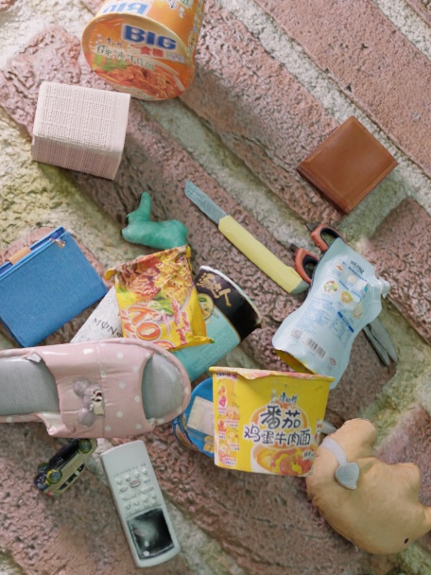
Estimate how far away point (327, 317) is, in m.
1.136
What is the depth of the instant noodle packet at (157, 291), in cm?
102.3
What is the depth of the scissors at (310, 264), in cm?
119.4
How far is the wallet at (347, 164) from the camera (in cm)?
123.0
